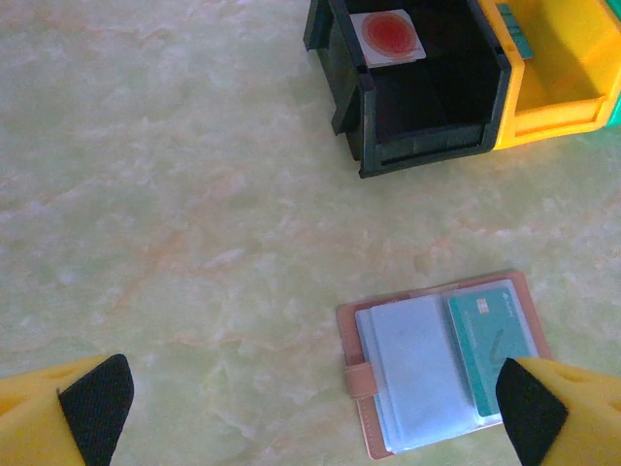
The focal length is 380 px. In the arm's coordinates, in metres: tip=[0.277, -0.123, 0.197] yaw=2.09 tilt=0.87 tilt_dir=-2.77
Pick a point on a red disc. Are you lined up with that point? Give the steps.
Red disc: pixel (388, 34)
Where the gripper would land, going straight down: (272, 362)
Offset right in the picture ≈ 0.094 m
Offset up in the picture ≈ 0.293 m
Picture right, in the arm's axes = (cos(yaw), sin(yaw)) = (cos(2.09), sin(2.09)) = (-0.496, 0.868)
Picture up, in the arm's axes = (-sin(yaw), cos(yaw)) = (-0.868, -0.496)
Move = offset right × picture right + offset up × picture up = 0.094 × (-0.496, 0.868) + 0.293 × (-0.868, -0.496) = (-0.301, -0.064) m
New position = tip + move = (0.277, -0.123) + (-0.301, -0.064) = (-0.024, -0.187) m
Distance to move = √((-0.301)² + (-0.064)²) = 0.308 m
Lined up (within 0.02 m)? 0.308 ≥ 0.02, so no
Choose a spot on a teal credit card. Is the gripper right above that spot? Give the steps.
Teal credit card: pixel (490, 349)
Where the gripper would land, going straight down: (272, 362)
Offset right in the picture ≈ 0.161 m
Offset up in the picture ≈ 0.011 m
Picture right, in the arm's axes = (cos(yaw), sin(yaw)) = (cos(2.09), sin(2.09)) = (-0.496, 0.868)
Picture up, in the arm's axes = (-sin(yaw), cos(yaw)) = (-0.868, -0.496)
Move = offset right × picture right + offset up × picture up = 0.161 × (-0.496, 0.868) + 0.011 × (-0.868, -0.496) = (-0.089, 0.134) m
New position = tip + move = (0.277, -0.123) + (-0.089, 0.134) = (0.188, 0.011) m
Distance to move = √((-0.089)² + 0.134²) = 0.161 m
Lined up (within 0.02 m)? 0.161 ≥ 0.02, so no
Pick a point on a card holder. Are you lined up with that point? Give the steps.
Card holder: pixel (427, 374)
Where the gripper would land, going straight down: (272, 362)
Offset right in the picture ≈ 0.108 m
Offset up in the picture ≈ -0.006 m
Picture right, in the arm's axes = (cos(yaw), sin(yaw)) = (cos(2.09), sin(2.09)) = (-0.496, 0.868)
Picture up, in the arm's axes = (-sin(yaw), cos(yaw)) = (-0.868, -0.496)
Move = offset right × picture right + offset up × picture up = 0.108 × (-0.496, 0.868) + (-0.006) × (-0.868, -0.496) = (-0.048, 0.097) m
New position = tip + move = (0.277, -0.123) + (-0.048, 0.097) = (0.229, -0.026) m
Distance to move = √((-0.048)² + 0.097²) = 0.108 m
Lined up (within 0.02 m)? 0.108 ≥ 0.02, so no
